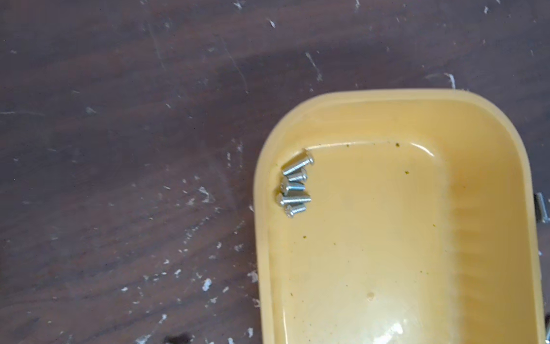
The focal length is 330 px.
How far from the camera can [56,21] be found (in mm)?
222

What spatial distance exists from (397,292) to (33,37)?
11.52 inches

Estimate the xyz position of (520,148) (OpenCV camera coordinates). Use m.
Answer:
(0.148, -0.013, 0.188)

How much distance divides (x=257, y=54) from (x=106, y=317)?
0.627 ft

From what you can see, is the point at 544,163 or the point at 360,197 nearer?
the point at 360,197

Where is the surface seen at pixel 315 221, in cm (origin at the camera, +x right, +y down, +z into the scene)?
(3.0, 3.4, 23.2)

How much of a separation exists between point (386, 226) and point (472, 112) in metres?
0.093

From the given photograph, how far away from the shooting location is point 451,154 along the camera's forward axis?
0.780 feet

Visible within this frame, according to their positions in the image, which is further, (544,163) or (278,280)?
(544,163)

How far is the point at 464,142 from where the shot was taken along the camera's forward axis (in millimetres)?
222

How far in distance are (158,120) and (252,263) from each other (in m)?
0.110

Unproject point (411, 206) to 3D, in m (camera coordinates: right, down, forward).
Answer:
(0.105, 0.025, 0.242)

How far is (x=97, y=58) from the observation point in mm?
223

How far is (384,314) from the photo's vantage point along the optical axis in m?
0.233

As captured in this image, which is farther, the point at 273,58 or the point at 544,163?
the point at 544,163

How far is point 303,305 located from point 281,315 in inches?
0.66

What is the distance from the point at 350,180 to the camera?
0.237 m

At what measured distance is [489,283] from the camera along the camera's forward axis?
0.712ft

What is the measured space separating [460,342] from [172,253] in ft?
0.729

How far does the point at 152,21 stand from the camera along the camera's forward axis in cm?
23.0

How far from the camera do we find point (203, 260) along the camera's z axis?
0.221 metres
